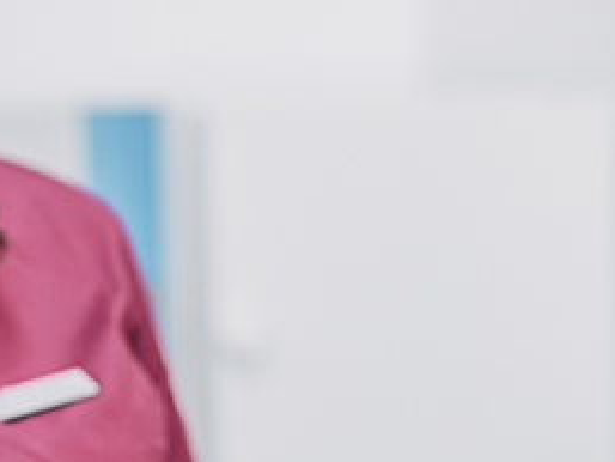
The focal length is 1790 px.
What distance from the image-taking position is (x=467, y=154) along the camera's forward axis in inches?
74.8

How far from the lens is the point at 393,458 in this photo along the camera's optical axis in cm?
191

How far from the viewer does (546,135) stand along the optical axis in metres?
1.93

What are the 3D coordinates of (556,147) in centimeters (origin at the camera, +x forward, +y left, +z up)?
(194, -26, 9)

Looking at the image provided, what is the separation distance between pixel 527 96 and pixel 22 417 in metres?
0.99

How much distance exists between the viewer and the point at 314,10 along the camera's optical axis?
7.89 ft

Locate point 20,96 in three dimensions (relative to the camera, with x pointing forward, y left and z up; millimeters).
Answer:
(2219, 362, 168)

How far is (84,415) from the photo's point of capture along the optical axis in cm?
109

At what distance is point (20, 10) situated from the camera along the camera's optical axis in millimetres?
2213

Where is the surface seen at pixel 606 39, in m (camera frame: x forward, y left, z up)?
(2.14, -0.35, 0.23)

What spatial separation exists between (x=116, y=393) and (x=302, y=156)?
75cm

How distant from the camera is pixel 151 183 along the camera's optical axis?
2.15 meters

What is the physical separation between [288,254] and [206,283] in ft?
0.29

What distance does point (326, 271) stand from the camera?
186 cm

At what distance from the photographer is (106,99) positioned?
2226mm

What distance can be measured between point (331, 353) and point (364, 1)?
0.72m

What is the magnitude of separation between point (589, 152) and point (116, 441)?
979 mm
